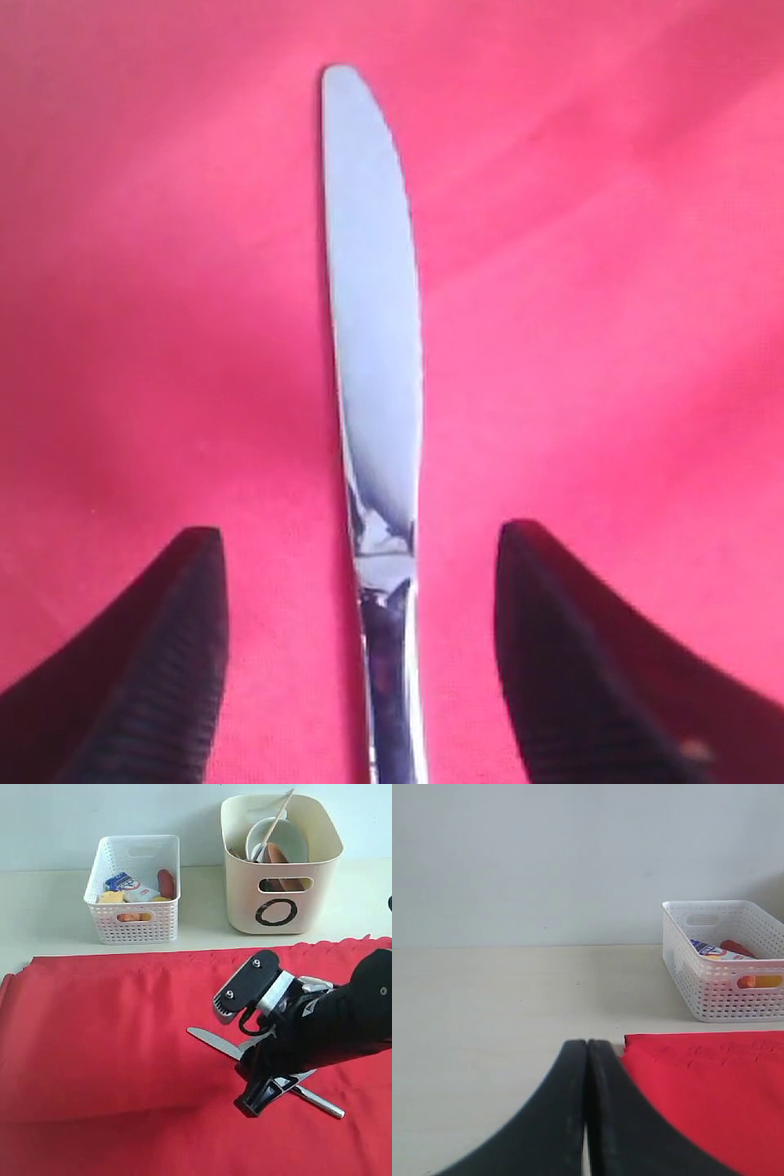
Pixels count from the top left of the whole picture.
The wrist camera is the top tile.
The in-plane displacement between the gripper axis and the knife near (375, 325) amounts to 0.004 metres to the right and 0.025 metres up.
